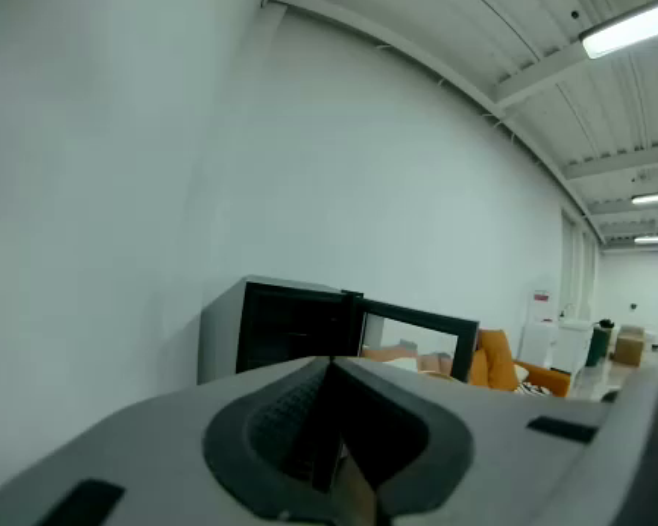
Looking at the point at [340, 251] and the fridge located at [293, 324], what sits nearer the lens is the fridge located at [293, 324].
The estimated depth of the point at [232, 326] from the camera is 0.92 m.
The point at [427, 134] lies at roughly 1.37 m from the camera.
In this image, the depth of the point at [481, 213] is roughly 1.59 m.
